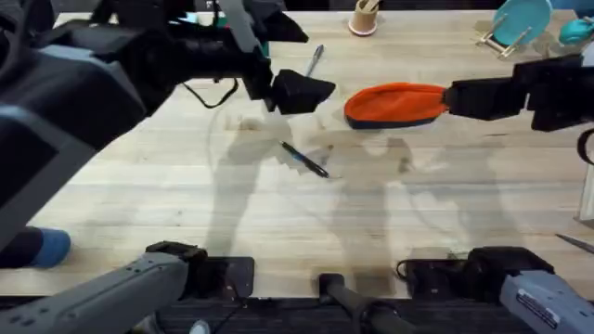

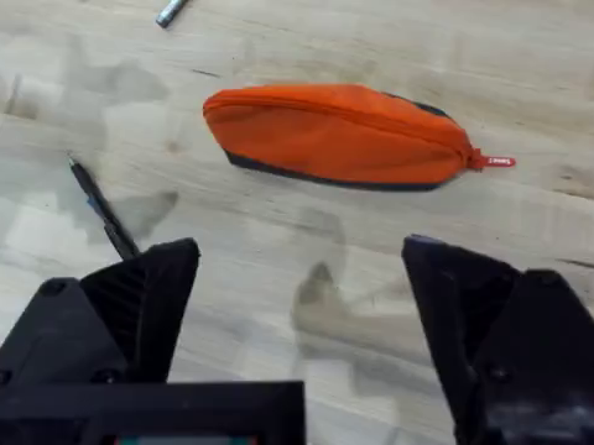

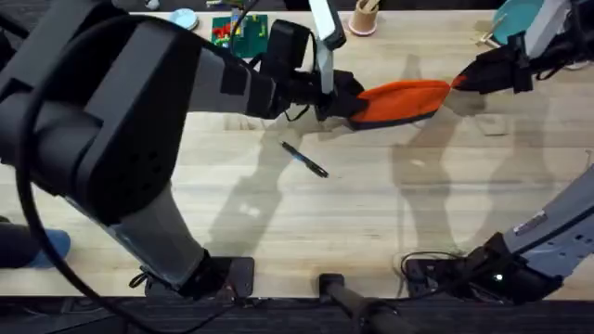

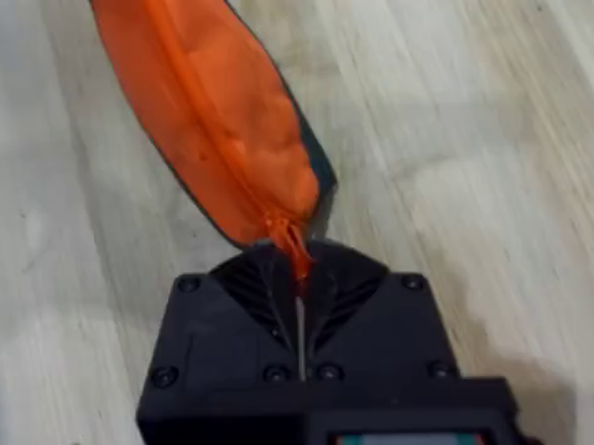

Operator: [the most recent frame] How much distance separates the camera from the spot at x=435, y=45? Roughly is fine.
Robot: About 11 inches.
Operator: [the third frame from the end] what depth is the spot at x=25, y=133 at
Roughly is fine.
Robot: About 19 inches.
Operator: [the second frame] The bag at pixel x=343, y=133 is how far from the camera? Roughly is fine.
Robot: About 14 inches.
